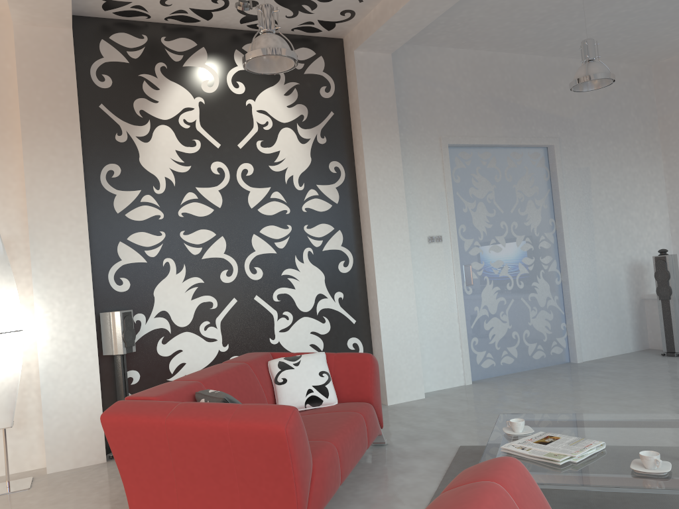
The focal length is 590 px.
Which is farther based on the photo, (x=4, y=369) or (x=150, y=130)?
(x=150, y=130)

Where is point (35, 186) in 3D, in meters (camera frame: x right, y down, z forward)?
(-2.24, -0.50, 4.33)

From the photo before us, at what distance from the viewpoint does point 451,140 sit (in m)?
6.08

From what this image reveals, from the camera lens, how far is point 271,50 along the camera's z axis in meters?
3.84

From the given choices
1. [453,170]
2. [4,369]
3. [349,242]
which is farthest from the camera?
[453,170]

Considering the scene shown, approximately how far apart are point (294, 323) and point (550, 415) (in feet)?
8.10

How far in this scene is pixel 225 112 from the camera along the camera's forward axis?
5156 mm

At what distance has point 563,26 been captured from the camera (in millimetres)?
5903

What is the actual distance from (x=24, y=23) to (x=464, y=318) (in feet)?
15.1

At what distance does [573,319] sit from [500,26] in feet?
10.7

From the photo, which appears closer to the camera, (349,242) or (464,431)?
(464,431)

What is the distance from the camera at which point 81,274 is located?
4.42 meters

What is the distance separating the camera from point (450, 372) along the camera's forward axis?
5908 mm

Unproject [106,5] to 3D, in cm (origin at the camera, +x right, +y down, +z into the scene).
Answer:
(-182, -195, 460)

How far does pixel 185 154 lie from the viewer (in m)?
4.99

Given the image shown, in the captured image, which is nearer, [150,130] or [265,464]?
[265,464]

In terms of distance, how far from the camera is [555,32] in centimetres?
604

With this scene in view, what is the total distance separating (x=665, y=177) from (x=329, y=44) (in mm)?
4655

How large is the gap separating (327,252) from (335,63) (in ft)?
5.99

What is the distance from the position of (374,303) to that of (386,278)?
0.26 metres

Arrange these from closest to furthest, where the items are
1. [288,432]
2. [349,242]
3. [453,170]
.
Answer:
[288,432] → [349,242] → [453,170]

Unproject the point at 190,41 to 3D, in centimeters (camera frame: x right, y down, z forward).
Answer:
(-129, -184, 508)

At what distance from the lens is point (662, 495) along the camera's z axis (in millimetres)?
2877
